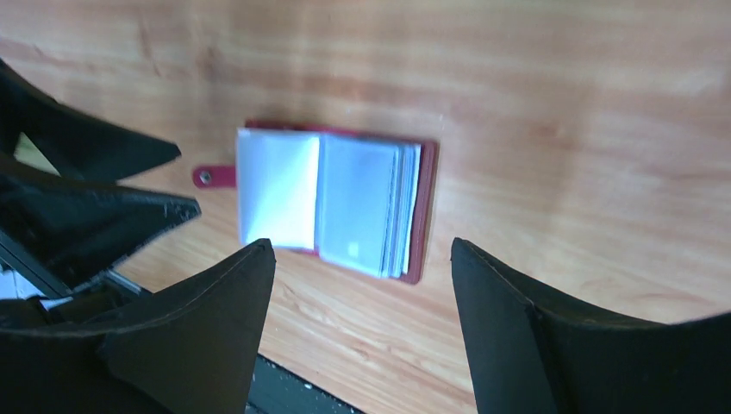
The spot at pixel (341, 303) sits 30.7 cm from the camera.
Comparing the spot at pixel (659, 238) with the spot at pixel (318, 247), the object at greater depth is the spot at pixel (318, 247).
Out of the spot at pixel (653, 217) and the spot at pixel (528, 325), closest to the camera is the spot at pixel (528, 325).
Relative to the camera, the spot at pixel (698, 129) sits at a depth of 17.8 cm.
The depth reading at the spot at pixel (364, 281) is 29.2 cm.
